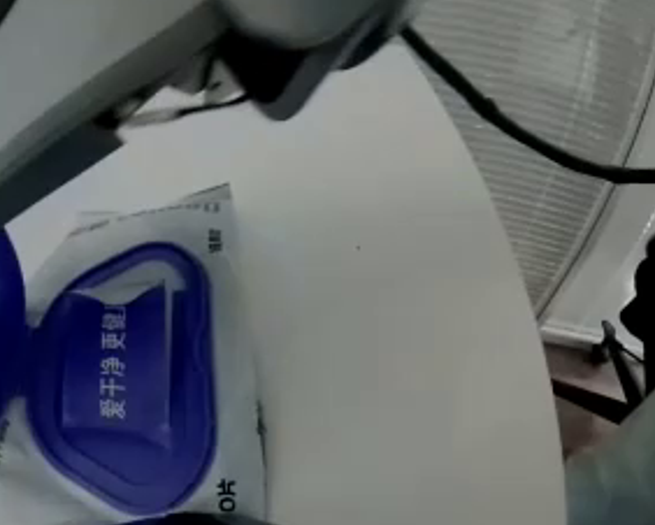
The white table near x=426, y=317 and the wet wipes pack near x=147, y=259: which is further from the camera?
the white table
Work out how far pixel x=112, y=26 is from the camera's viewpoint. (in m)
0.042 meters
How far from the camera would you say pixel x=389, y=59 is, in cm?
52.7 centimeters
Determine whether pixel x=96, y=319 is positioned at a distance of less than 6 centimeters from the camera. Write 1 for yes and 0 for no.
0
